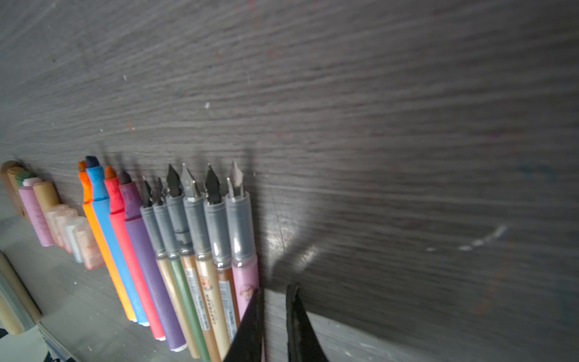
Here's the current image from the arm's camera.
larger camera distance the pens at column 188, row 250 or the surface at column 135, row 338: The surface at column 135, row 338
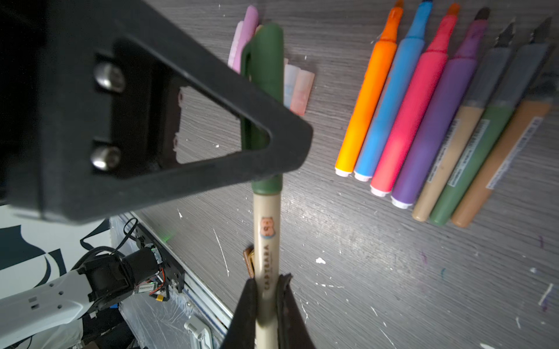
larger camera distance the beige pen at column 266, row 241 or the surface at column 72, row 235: The surface at column 72, row 235
